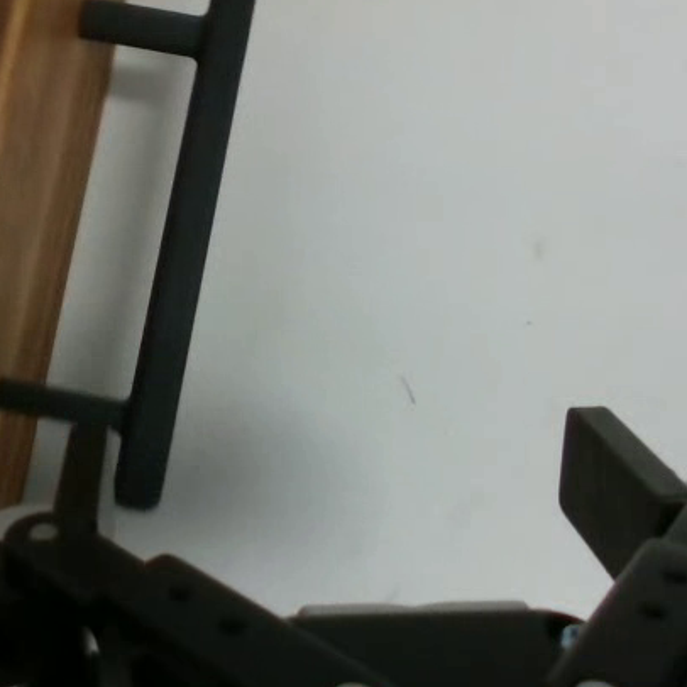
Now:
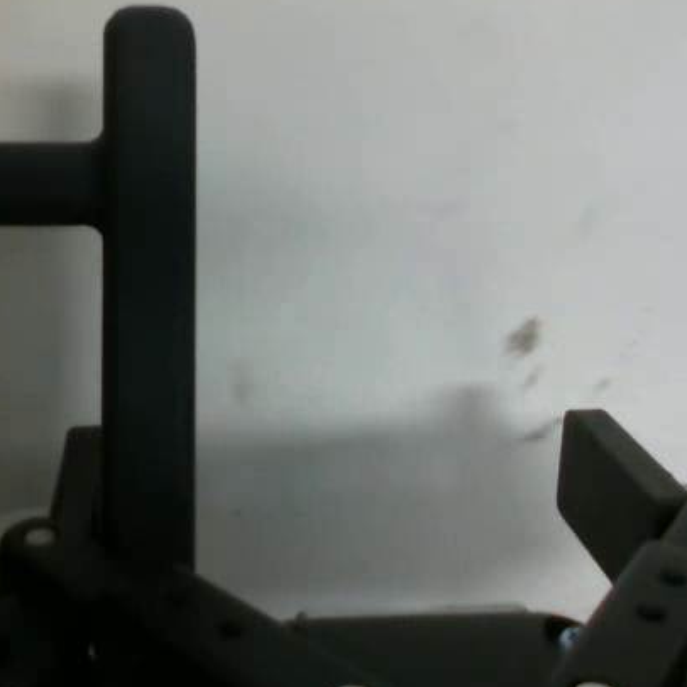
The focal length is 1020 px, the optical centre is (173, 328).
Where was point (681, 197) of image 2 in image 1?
out of view
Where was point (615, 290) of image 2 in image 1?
out of view
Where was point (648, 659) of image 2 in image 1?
on the gripper
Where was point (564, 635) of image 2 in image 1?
on the gripper
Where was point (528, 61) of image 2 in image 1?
out of view
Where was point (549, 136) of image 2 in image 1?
out of view
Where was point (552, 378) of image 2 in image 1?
out of view
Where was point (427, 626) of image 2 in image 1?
on the gripper
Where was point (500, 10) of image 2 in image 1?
out of view
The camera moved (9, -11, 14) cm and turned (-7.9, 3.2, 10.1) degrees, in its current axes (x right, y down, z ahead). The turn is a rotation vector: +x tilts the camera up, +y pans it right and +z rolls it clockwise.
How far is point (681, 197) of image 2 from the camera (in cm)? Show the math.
In image 1: out of view, so can't triangulate
Estimated depth ≈ 21.3 cm
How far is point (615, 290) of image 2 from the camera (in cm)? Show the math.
In image 1: out of view, so can't triangulate
Estimated depth ≈ 21.3 cm
